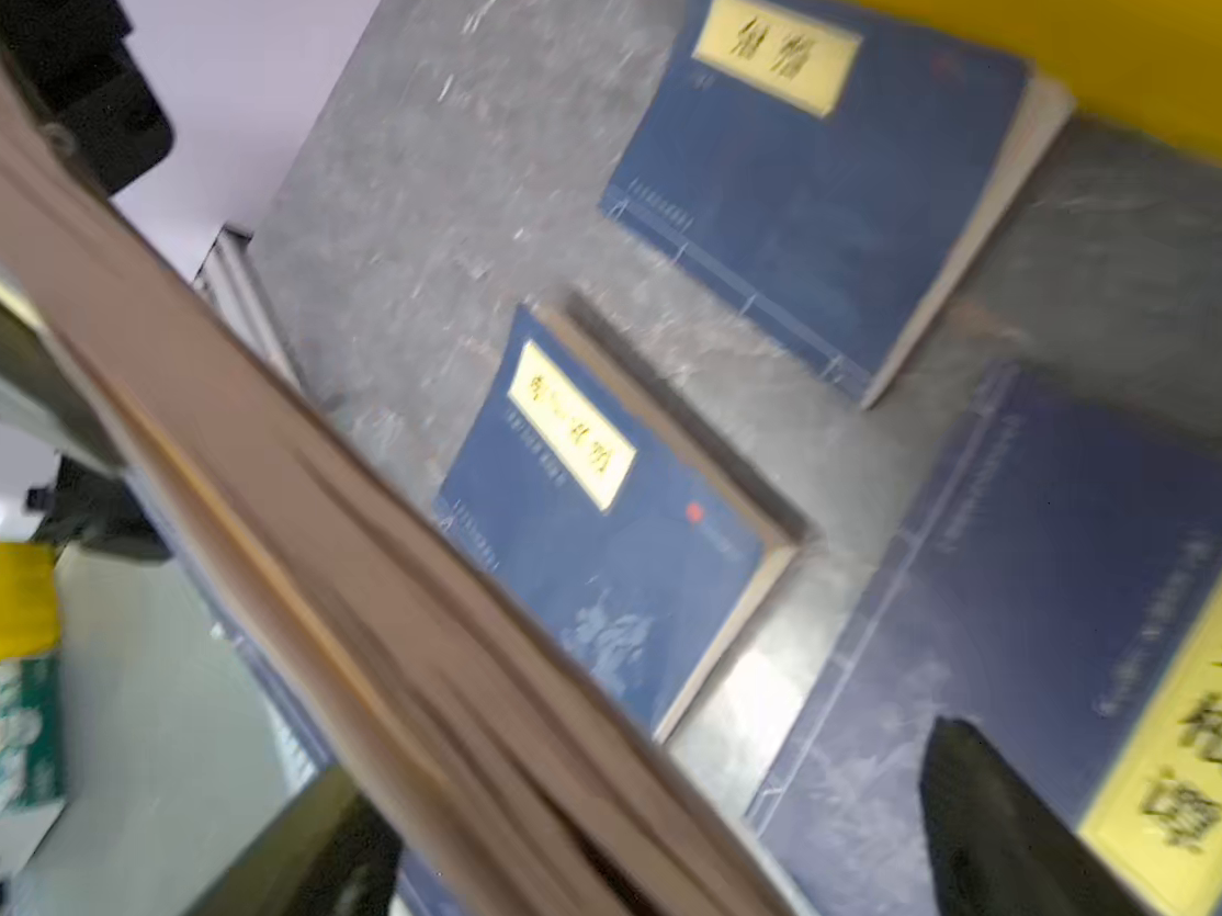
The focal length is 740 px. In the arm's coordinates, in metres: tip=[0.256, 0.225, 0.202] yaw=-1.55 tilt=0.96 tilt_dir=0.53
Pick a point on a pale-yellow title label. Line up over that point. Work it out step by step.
Pale-yellow title label: at (596, 452)
Spot straight below the gripper: (989, 682)
Error right in the image ≈ -0.158 m
Error up in the image ≈ 0.086 m
Image right, in the arm's axes = (cos(yaw), sin(yaw)) = (cos(-1.55), sin(-1.55)) = (0.021, -1.000)
Image up, in the arm's axes = (-sin(yaw), cos(yaw)) = (1.000, 0.021)
Move = error right × image right + error up × image up = -0.158 × (0.021, -1.000) + 0.086 × (1.000, 0.021) = (0.083, 0.160) m
New position = tip + move = (0.256, 0.225) + (0.083, 0.160) = (0.339, 0.385) m
Distance to move = √(0.083² + 0.160²) = 0.180 m
Already lined up (within 0.02 m)? 0.180 ≥ 0.02, so no
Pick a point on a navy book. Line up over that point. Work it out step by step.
Navy book: at (837, 145)
Spot straight below the gripper: (989, 682)
Error right in the image ≈ -0.032 m
Error up in the image ≈ 0.194 m
Image right, in the arm's axes = (cos(yaw), sin(yaw)) = (cos(-1.55), sin(-1.55)) = (0.021, -1.000)
Image up, in the arm's axes = (-sin(yaw), cos(yaw)) = (1.000, 0.021)
Move = error right × image right + error up × image up = -0.032 × (0.021, -1.000) + 0.194 × (1.000, 0.021) = (0.193, 0.036) m
New position = tip + move = (0.256, 0.225) + (0.193, 0.036) = (0.449, 0.261) m
Distance to move = √(0.193² + 0.036²) = 0.196 m
Already lined up (within 0.02 m)? 0.196 ≥ 0.02, so no
